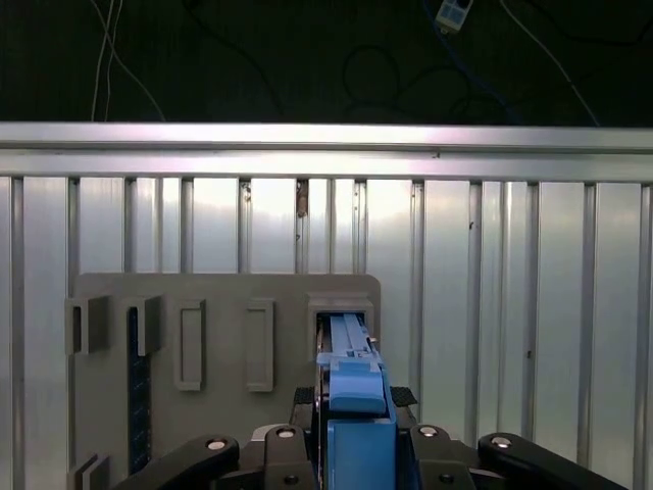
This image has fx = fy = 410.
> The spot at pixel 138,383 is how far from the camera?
It's 25.8 centimeters away.
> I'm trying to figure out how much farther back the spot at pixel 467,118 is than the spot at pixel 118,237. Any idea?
I'd say 81.0 centimeters.
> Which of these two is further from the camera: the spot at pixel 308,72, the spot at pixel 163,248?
The spot at pixel 308,72 lies farther out.
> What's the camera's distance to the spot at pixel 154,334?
Close to 26.3 centimeters.
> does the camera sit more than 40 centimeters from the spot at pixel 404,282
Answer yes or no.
No.
